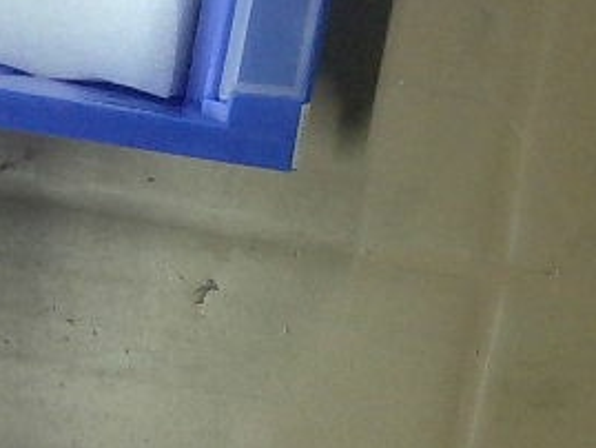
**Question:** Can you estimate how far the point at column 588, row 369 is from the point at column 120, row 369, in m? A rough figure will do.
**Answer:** 0.20 m

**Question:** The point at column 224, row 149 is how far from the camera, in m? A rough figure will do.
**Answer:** 0.35 m

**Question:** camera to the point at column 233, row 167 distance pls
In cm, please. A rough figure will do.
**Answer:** 43 cm

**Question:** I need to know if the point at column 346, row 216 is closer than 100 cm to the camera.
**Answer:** yep

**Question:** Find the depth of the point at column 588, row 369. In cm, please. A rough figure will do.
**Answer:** 42 cm

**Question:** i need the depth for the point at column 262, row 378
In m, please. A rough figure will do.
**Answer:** 0.44 m

